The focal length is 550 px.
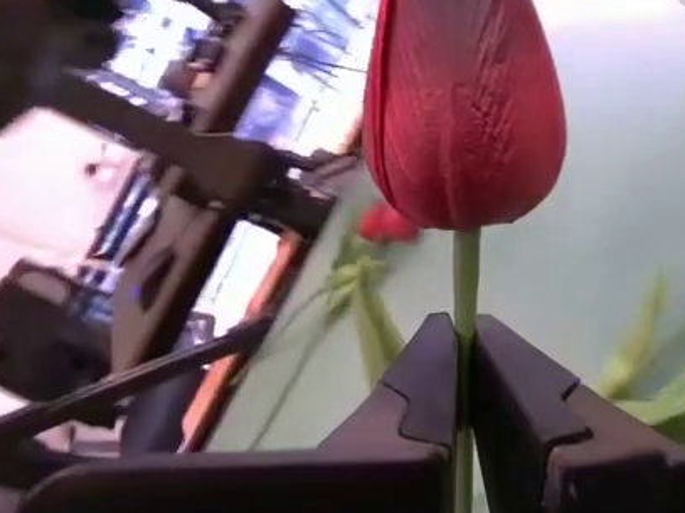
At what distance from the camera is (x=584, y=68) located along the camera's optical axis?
0.40m

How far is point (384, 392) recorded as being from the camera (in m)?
0.07

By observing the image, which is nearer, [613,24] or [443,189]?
[443,189]

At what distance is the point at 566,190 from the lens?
36.4cm

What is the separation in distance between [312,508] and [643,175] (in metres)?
0.34

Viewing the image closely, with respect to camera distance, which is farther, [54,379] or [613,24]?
[54,379]

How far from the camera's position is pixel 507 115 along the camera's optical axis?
0.08 metres

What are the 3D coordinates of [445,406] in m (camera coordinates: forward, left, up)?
(0.067, -0.013, -0.019)

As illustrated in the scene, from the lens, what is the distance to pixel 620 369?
0.26 metres

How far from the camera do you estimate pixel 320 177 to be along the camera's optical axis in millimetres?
723

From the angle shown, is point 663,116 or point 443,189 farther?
point 663,116

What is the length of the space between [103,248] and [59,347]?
108.7 cm

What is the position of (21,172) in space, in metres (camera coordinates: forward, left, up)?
(3.006, 1.610, 0.431)

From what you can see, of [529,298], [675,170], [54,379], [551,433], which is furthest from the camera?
[54,379]

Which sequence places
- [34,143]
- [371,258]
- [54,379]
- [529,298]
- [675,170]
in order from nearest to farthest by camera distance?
[675,170]
[529,298]
[371,258]
[54,379]
[34,143]

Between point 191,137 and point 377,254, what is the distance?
8.95 inches

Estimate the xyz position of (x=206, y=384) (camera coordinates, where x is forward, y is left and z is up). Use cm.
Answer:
(77.5, 18.0, -17.2)

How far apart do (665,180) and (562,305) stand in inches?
3.80

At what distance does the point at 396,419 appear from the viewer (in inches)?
2.53

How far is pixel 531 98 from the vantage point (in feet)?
0.26

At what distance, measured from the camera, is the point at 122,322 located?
121.4 centimetres

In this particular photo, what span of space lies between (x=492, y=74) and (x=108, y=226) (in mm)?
3339

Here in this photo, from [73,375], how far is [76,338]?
0.453 ft
